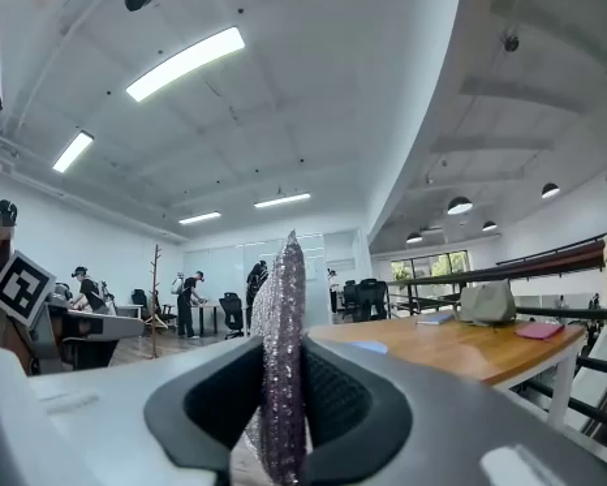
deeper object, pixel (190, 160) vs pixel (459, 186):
pixel (459, 186)
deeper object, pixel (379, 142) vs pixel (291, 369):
pixel (379, 142)
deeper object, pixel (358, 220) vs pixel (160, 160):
pixel (358, 220)
